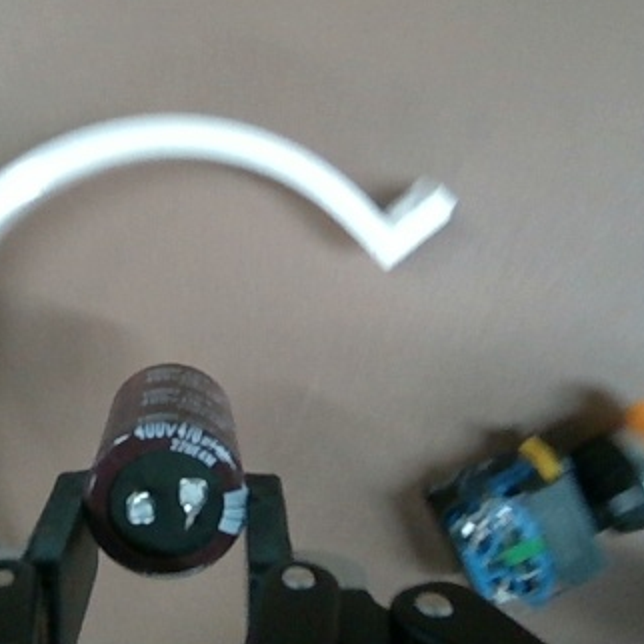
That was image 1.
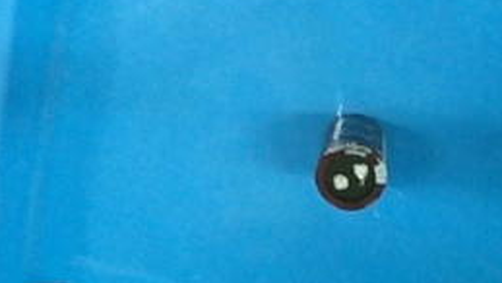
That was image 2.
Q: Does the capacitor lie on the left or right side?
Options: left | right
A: right
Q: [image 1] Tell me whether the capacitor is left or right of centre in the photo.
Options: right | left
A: left
